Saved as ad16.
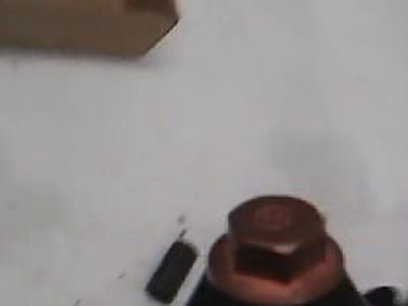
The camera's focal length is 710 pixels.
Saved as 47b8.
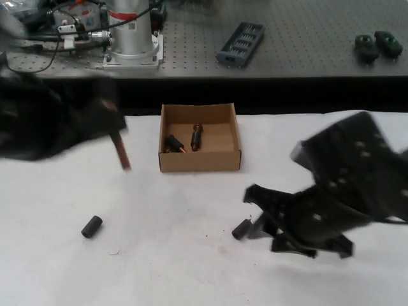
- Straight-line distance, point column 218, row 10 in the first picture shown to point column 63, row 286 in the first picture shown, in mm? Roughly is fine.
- About 241 millimetres.
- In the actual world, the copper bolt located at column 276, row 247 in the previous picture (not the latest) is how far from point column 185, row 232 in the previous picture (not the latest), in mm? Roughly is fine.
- About 356 millimetres.
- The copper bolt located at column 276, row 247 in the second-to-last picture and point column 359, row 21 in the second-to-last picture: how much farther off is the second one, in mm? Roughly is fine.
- About 534 millimetres.
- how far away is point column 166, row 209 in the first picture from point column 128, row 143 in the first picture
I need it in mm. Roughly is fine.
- About 48 millimetres.
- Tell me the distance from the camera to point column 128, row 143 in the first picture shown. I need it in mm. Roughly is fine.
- About 451 millimetres.
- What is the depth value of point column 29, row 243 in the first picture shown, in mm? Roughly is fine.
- About 395 millimetres.
